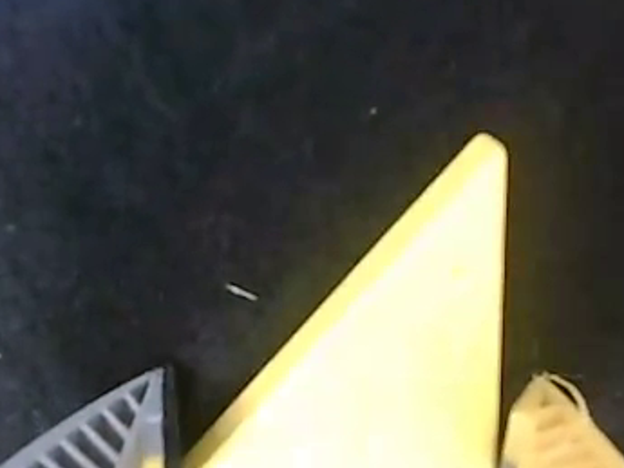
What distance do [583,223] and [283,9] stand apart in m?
0.04

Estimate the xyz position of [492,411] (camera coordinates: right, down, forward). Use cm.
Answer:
(2.3, 2.3, 11.1)

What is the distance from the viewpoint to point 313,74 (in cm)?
9.5

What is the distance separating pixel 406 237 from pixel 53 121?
0.146ft

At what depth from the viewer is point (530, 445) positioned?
0.11m

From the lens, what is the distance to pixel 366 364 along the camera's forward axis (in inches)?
4.14

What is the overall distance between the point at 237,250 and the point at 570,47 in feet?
0.15

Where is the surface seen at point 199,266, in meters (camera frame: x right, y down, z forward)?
(-0.014, 0.004, 0.103)

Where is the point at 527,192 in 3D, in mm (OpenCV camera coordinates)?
(26, -5, 104)

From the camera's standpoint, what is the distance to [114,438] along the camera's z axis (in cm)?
10.0

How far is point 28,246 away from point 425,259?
0.161 ft

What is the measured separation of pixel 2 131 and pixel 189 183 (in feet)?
0.07

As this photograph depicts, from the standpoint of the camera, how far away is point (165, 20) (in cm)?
9.1

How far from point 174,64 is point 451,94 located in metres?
0.03

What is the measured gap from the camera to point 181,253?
10.2cm

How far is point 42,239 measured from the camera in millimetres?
99

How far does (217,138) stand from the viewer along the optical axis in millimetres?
97

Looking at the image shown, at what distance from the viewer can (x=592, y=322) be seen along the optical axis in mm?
112
